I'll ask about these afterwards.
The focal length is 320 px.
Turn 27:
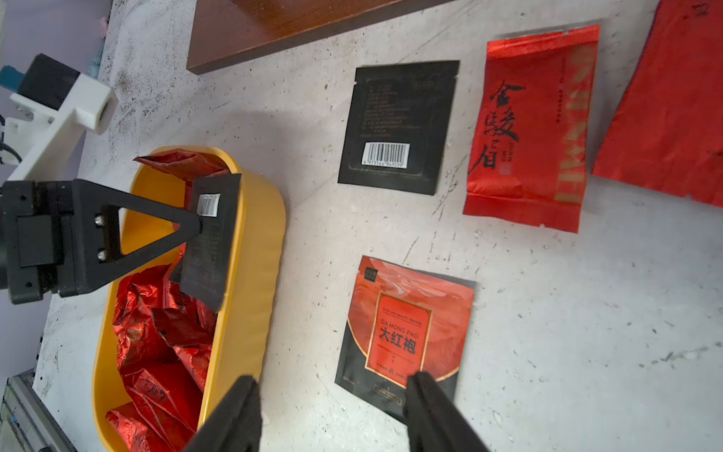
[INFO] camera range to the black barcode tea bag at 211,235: 22.4 cm
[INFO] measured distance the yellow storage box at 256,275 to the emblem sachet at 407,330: 11.4 cm
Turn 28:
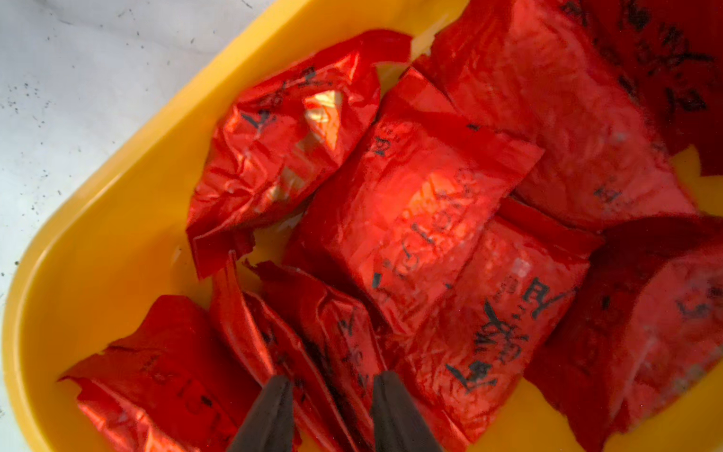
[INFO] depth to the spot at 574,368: 11.7 cm
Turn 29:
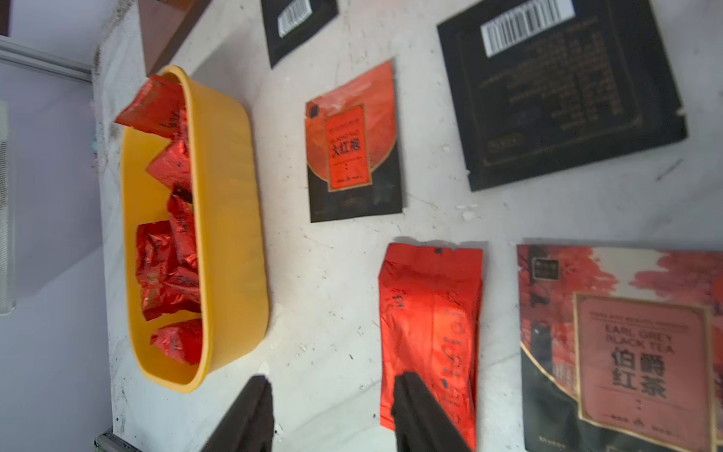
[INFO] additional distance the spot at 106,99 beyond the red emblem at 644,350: 41.1 cm
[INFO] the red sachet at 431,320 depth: 17.3 cm
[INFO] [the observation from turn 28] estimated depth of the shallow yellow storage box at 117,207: 8.3 cm
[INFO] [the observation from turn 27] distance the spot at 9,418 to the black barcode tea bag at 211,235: 66.9 cm
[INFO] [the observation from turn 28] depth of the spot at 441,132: 10.9 cm
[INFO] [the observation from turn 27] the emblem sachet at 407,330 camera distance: 21.2 cm
